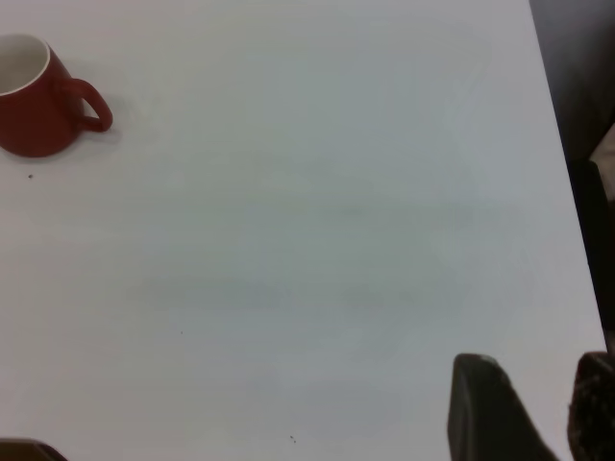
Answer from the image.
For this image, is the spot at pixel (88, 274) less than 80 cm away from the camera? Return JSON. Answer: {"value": true}
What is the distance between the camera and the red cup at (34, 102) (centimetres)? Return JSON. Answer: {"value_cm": 51.2}
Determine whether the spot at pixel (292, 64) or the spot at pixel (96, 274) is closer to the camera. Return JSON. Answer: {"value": "spot at pixel (96, 274)"}
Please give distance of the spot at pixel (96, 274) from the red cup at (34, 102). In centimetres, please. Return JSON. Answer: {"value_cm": 15.9}
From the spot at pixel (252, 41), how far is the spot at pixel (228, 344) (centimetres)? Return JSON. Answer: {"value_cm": 35.0}
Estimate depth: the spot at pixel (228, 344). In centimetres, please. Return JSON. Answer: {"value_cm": 48.5}
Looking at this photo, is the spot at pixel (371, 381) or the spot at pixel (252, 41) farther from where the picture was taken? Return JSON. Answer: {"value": "spot at pixel (252, 41)"}
